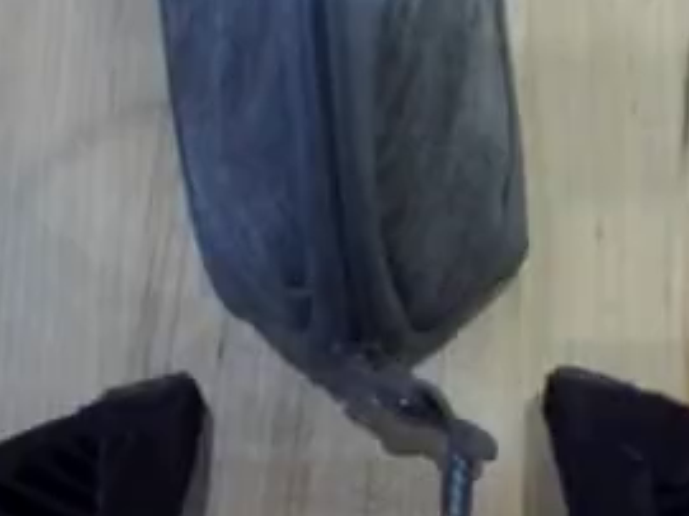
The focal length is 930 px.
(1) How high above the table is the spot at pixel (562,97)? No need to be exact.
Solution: 0 centimeters
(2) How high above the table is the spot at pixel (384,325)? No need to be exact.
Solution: 5 centimeters
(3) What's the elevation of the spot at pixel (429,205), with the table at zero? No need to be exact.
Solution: 6 centimeters
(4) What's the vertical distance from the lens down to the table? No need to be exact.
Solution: 22 centimeters
